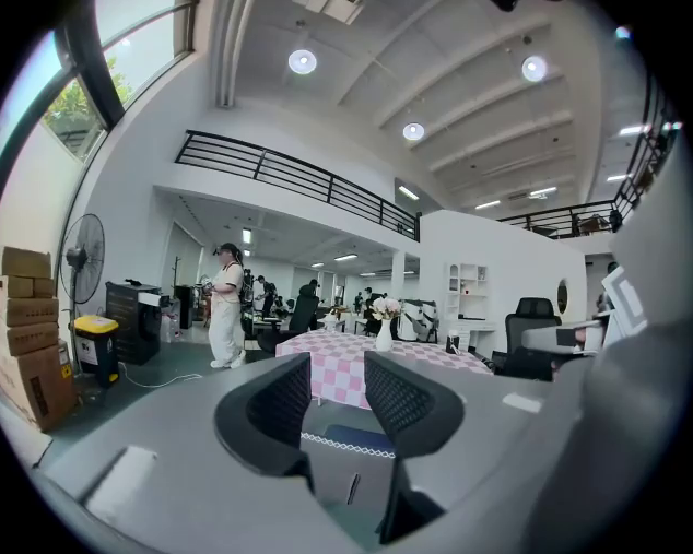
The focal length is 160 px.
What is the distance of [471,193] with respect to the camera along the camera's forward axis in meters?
5.442

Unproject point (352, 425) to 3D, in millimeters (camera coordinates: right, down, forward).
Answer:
(60, 1234, 1098)

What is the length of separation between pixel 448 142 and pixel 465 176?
1.589 meters

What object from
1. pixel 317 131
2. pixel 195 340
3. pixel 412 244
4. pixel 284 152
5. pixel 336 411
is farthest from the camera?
pixel 412 244

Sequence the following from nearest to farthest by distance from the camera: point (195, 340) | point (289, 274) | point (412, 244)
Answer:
point (195, 340)
point (412, 244)
point (289, 274)

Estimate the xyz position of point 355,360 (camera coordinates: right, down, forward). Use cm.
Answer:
(5.1, 44.1, 82.1)

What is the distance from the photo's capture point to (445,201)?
227.43 inches

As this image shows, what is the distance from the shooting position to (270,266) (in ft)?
19.953

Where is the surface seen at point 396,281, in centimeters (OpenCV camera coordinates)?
(129.5, 11.5, 420.4)

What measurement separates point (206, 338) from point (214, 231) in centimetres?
329.6

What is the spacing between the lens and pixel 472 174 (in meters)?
4.558

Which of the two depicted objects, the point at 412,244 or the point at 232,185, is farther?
the point at 412,244

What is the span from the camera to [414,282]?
5.656 metres

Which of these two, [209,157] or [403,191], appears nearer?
[209,157]

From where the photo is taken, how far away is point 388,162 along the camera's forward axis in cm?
424.4

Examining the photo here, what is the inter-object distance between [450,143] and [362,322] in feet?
19.859

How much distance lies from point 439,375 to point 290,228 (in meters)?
4.130

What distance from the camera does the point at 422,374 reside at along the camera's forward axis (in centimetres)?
7.4

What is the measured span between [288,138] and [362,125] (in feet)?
7.829

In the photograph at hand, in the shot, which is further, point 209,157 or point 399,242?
point 399,242

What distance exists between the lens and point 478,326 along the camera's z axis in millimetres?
2699

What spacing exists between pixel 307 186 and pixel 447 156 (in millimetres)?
4991

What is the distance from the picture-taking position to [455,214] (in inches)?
148.27
